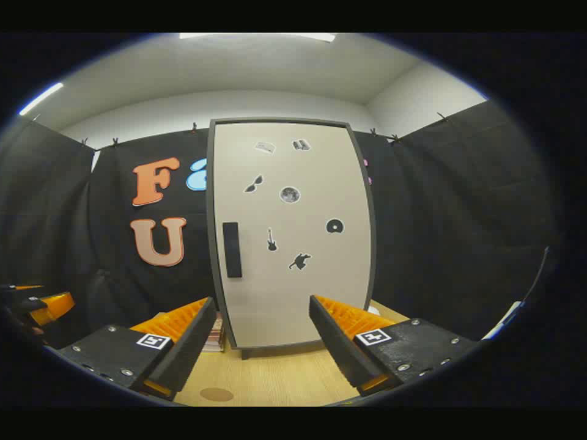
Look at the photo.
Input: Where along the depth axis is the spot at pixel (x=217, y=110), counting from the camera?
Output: About 95.1 cm.
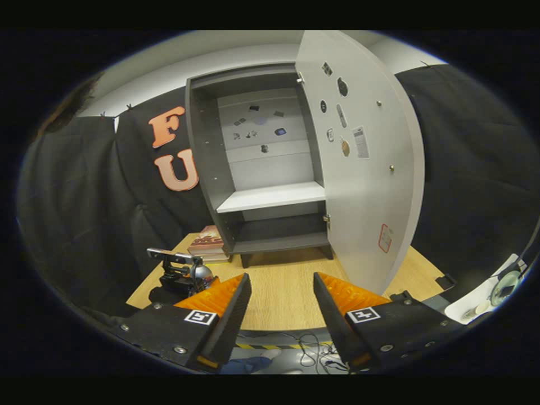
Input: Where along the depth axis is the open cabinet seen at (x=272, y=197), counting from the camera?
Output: About 66.2 cm.
